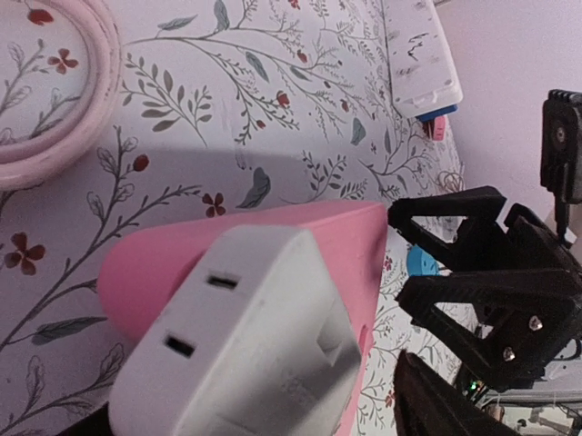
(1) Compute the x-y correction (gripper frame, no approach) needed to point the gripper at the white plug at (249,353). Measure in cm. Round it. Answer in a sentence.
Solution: Lining up the fingers on the white plug at (249,353) means moving them 1 cm left and 4 cm up.
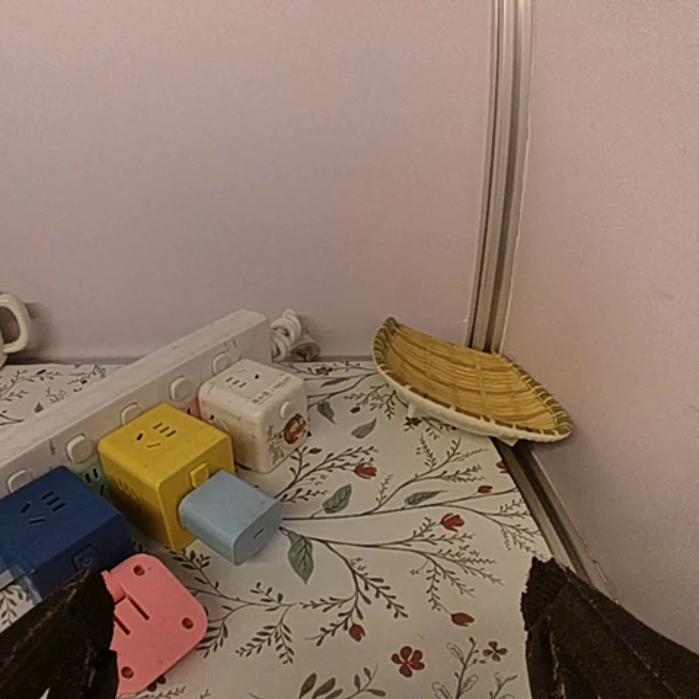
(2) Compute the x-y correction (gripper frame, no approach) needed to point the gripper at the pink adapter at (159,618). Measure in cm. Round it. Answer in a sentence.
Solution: Lining up the fingers on the pink adapter at (159,618) means moving them 7 cm left and 12 cm down.
